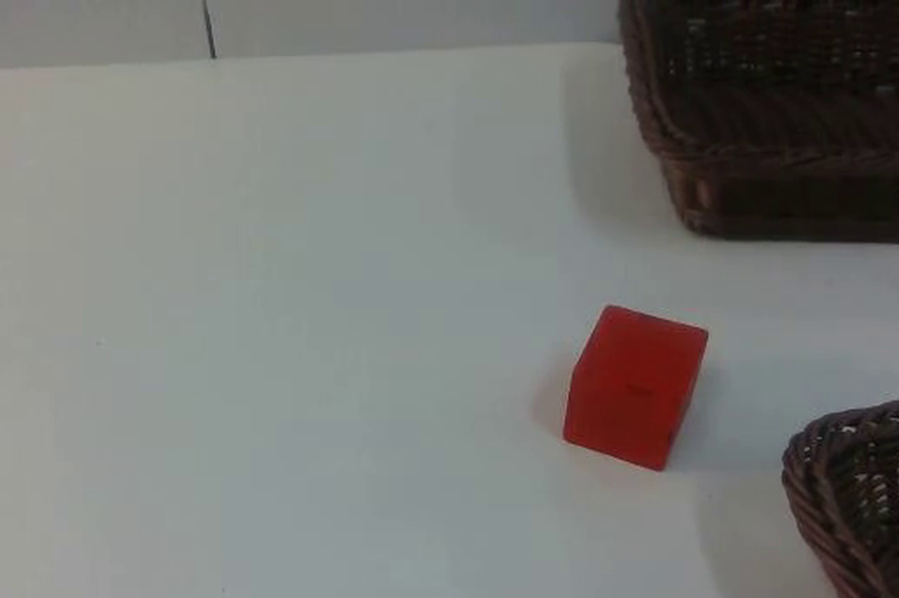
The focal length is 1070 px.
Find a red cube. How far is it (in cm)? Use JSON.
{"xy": [635, 371], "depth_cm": 47.5}
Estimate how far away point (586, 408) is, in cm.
49.0
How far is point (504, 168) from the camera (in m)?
0.657
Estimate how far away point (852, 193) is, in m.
0.554
